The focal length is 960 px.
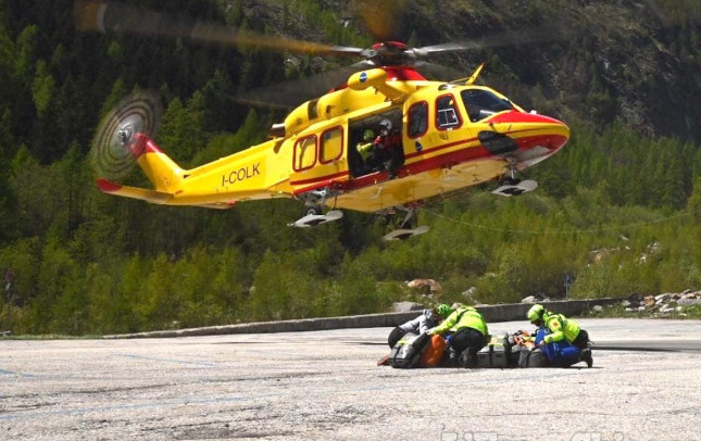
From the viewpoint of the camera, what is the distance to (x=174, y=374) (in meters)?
11.5

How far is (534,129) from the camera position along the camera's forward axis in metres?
17.8

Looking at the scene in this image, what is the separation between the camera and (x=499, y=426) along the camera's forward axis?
23.6ft

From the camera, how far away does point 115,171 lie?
26.1 meters

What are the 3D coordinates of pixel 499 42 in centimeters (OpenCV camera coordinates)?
(285, -340, 1842)

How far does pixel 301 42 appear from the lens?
754 inches

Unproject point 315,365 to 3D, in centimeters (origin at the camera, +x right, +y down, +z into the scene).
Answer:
(-48, 202, 1335)

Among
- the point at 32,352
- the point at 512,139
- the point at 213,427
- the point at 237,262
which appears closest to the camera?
the point at 213,427

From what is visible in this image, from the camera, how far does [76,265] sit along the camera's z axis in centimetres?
5468

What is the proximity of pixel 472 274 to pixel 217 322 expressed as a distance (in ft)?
101

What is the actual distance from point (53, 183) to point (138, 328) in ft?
100

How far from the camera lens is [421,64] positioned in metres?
20.2

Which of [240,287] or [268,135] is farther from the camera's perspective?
[240,287]

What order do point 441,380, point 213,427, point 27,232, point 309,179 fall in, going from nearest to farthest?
point 213,427, point 441,380, point 309,179, point 27,232

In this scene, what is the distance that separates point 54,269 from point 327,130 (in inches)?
1427

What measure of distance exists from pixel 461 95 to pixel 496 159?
1445 mm

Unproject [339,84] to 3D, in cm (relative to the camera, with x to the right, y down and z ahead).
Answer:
(-24, -307, 2164)

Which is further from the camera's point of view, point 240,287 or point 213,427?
point 240,287

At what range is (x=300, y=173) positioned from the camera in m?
21.4

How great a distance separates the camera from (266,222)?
6567 cm

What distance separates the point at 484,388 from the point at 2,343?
12.2 metres

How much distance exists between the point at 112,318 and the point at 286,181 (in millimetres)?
22024

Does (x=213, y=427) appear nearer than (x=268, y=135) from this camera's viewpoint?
Yes
